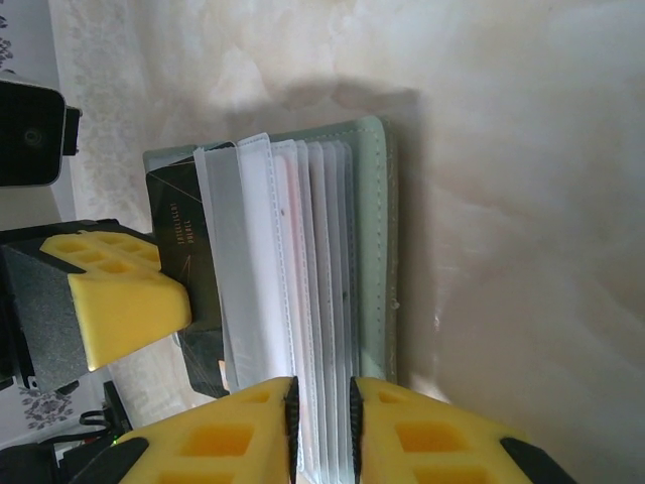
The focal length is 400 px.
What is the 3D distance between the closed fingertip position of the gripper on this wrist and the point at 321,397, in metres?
0.011

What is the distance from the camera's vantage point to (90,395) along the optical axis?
2.453 feet

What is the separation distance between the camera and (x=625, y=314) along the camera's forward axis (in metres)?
0.062

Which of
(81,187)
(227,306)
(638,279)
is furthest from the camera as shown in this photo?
(81,187)

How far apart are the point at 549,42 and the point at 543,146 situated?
0.054 feet

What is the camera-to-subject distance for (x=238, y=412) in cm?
7.2

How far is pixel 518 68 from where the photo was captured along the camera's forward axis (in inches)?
2.70

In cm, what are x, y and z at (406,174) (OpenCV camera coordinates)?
(1.9, -1.6, 9.1)

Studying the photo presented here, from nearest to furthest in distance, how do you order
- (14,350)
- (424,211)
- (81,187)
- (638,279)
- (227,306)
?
(638,279), (424,211), (227,306), (14,350), (81,187)

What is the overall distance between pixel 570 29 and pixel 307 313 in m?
0.076

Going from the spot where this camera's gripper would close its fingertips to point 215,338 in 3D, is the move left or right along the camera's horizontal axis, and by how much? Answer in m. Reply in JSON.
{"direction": "left", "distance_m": 0.037}

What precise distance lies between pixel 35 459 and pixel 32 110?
41.1 centimetres

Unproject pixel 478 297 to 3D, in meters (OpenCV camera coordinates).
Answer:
(0.032, 0.011, 0.082)

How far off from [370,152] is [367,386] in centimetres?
5.2

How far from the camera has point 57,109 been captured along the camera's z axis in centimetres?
16.9

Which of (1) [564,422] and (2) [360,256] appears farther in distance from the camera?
(2) [360,256]

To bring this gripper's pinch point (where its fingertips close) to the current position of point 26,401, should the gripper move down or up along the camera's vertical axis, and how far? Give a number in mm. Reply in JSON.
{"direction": "down", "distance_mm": 234}

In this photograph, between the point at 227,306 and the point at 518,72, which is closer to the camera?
the point at 518,72

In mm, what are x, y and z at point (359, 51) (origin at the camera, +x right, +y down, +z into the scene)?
(9, -47, 96)

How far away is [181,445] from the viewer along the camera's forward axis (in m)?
0.064

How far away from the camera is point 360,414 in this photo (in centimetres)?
7.9

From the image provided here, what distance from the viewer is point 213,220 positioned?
0.114 meters

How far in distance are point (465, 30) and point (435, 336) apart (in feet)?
0.212

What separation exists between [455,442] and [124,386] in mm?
468

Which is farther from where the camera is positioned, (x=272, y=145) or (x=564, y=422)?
(x=272, y=145)

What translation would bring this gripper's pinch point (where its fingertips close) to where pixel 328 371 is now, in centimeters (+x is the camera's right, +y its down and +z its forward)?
(0.1, -0.3, 0.9)

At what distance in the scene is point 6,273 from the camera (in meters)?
0.143
